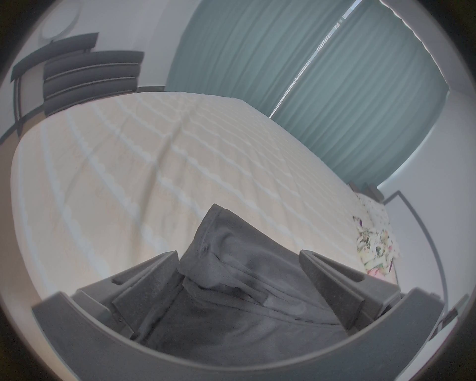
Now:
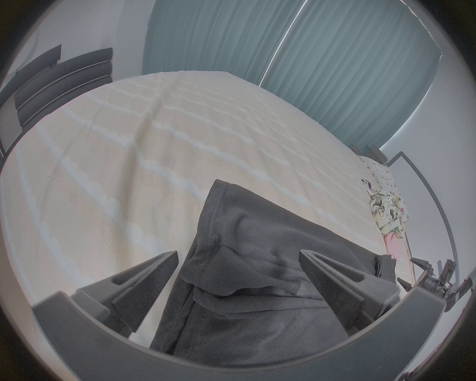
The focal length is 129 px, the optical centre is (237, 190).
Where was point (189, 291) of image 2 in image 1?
[180, 280]
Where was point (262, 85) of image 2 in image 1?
[273, 117]
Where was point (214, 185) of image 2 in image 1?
[212, 207]
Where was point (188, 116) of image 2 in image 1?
[200, 144]
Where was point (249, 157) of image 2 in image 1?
[244, 188]
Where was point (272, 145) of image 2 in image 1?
[267, 179]
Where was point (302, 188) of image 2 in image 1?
[286, 220]
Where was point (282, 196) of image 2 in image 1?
[265, 224]
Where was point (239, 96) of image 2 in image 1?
[247, 128]
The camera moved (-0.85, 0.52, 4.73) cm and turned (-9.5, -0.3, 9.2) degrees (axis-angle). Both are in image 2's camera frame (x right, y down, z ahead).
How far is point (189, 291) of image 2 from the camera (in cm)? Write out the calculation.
Same point in image 1: (180, 280)
Lens distortion: too large to triangulate
Depth ≈ 7.5 cm
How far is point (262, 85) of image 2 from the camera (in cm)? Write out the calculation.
Same point in image 1: (273, 117)
Lens distortion: too large to triangulate
Depth ≈ 110.8 cm
